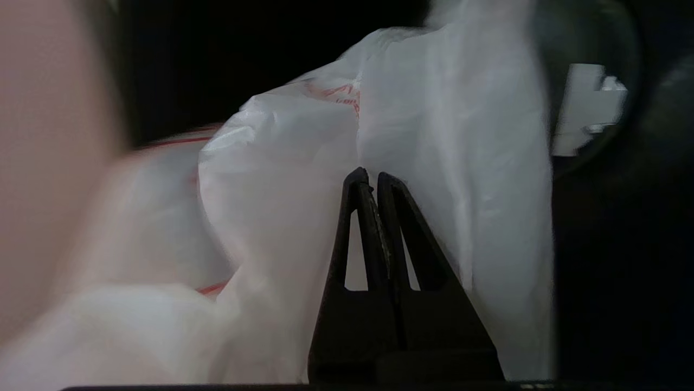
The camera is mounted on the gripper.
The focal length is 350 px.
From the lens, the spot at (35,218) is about 20.2 inches away.
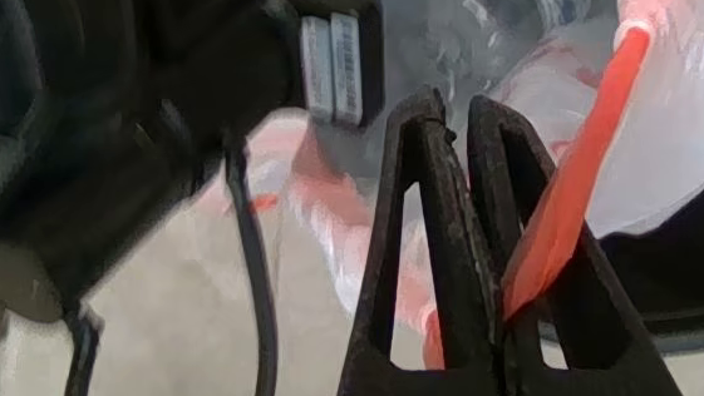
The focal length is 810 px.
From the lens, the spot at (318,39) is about 11.5 inches away.
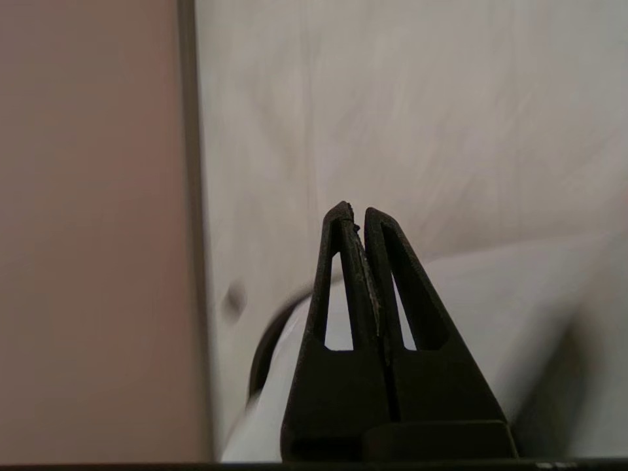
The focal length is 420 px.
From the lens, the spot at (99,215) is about 28.6 inches away.
